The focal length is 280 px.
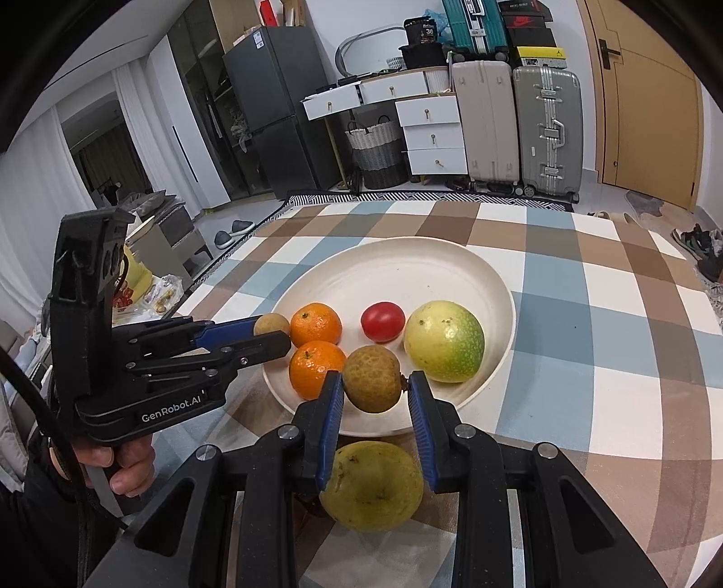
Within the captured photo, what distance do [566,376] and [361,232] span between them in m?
0.29

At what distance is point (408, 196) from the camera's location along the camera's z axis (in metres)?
1.56

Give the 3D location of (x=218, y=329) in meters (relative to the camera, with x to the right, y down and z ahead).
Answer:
(-0.114, 0.012, 0.178)

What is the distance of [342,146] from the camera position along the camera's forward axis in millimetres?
1798

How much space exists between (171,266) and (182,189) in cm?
252.8

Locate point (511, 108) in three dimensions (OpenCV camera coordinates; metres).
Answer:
(0.686, -1.031, 0.988)

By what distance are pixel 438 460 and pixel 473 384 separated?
0.10 m

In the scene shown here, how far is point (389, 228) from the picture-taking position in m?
0.35

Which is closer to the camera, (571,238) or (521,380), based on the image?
(521,380)

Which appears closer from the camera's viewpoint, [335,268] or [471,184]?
[335,268]

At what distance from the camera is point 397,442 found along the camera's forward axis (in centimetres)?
15.7

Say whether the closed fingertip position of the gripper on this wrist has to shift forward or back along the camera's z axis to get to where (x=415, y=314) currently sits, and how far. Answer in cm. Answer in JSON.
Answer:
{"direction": "forward", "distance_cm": 3.4}

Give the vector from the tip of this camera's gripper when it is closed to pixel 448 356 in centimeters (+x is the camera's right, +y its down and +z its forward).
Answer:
(3.9, -1.3, 1.7)

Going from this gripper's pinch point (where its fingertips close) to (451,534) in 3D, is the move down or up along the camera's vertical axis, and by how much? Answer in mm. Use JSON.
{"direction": "down", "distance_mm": 81}

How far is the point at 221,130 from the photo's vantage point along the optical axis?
6.309 ft

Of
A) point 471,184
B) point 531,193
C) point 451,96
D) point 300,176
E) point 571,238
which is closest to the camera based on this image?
point 571,238

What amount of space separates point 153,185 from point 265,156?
1.72 meters

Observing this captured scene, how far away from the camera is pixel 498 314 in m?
0.19

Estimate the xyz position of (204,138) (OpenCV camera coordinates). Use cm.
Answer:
(-180.8, -183.2, 206.9)

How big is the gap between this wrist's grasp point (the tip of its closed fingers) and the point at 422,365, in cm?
3.8

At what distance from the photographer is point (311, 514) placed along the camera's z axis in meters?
0.13

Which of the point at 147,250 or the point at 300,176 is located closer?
the point at 147,250

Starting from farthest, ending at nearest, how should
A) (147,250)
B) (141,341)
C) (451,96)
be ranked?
(451,96)
(147,250)
(141,341)

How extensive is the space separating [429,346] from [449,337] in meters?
0.01

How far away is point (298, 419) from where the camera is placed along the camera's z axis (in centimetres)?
8.9

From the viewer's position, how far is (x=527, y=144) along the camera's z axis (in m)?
1.09

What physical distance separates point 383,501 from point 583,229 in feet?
1.15
